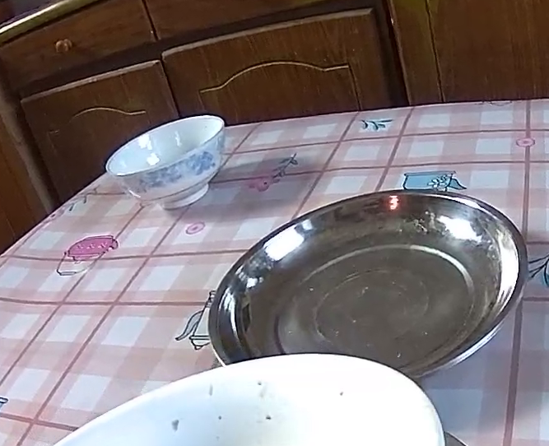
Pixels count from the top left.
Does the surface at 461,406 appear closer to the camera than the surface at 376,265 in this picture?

yes

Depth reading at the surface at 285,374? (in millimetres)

191 mm

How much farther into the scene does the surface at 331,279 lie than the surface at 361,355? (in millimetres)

77 mm

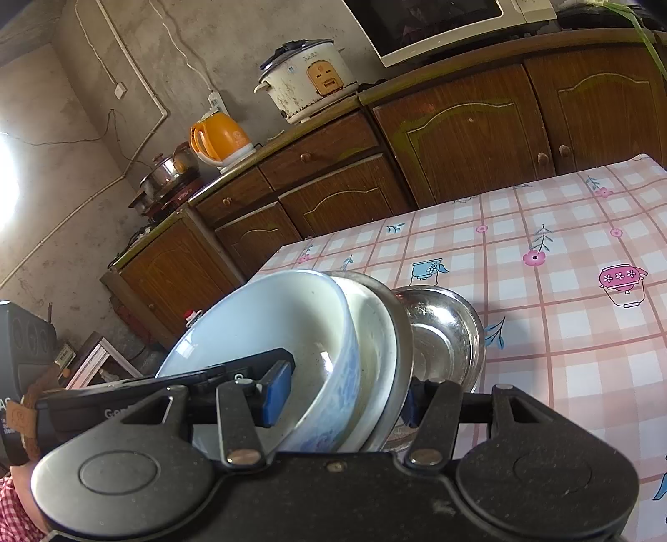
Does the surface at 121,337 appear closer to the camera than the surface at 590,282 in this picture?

no

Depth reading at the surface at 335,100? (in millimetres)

775 mm

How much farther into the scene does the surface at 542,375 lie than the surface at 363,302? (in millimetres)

84 mm

